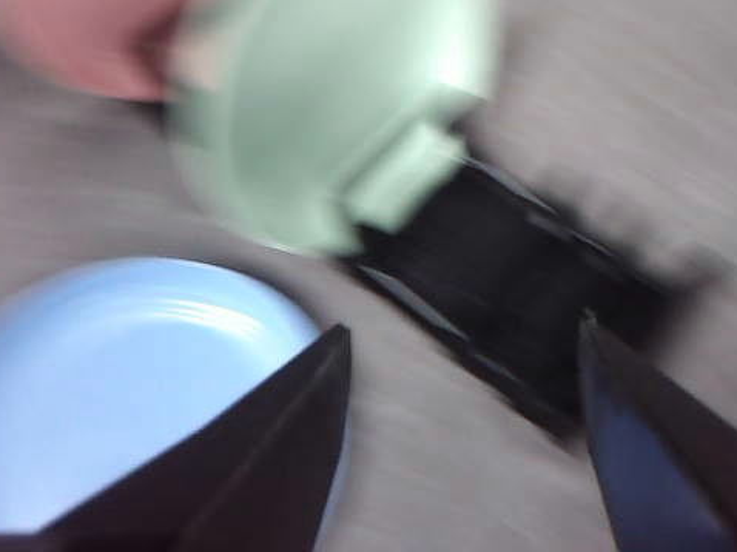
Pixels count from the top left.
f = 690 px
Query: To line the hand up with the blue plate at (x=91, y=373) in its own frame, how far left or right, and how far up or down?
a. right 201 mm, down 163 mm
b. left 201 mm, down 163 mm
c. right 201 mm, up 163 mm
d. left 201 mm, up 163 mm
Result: b.
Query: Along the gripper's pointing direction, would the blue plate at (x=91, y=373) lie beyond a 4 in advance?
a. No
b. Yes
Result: b.
